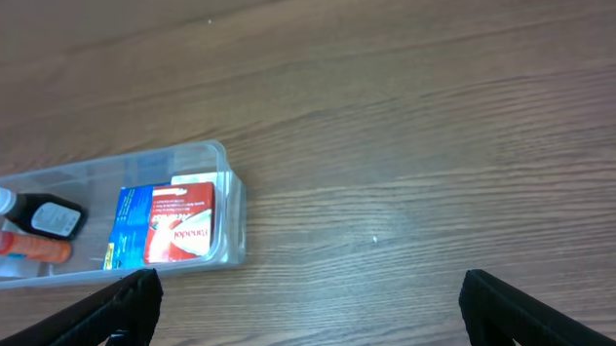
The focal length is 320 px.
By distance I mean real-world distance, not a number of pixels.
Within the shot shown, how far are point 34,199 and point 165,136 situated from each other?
18.1 cm

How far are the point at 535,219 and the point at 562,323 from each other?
34.6cm

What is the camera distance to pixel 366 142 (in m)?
0.42

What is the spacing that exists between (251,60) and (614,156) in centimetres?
49.8

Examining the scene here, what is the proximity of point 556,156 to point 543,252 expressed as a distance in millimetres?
117

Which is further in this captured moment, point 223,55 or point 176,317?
point 223,55

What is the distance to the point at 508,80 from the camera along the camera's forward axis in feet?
1.37

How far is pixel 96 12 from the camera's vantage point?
0.67 metres

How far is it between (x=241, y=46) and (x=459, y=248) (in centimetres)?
45.6

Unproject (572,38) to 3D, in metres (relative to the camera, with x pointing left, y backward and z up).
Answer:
(-0.356, -0.423, 0.181)

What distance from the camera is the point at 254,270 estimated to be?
1.252 ft

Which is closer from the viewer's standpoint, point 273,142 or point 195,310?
point 195,310

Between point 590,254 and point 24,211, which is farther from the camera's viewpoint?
point 24,211

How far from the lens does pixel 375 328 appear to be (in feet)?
1.09

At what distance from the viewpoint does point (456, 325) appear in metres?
0.32

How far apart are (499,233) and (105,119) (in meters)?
0.61

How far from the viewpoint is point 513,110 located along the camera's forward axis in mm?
399

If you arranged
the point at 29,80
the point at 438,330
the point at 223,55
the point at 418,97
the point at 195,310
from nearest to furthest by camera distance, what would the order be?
the point at 438,330 → the point at 195,310 → the point at 418,97 → the point at 223,55 → the point at 29,80

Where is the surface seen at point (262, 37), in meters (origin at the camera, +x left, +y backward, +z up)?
(0.078, -0.541, 0.233)

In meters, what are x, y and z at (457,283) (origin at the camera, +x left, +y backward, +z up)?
(-0.159, -0.335, -0.117)

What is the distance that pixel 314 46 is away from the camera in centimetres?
51.0

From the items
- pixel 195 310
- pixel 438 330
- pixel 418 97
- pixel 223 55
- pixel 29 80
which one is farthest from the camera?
pixel 29 80

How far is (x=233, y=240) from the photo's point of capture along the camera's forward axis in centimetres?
35.5
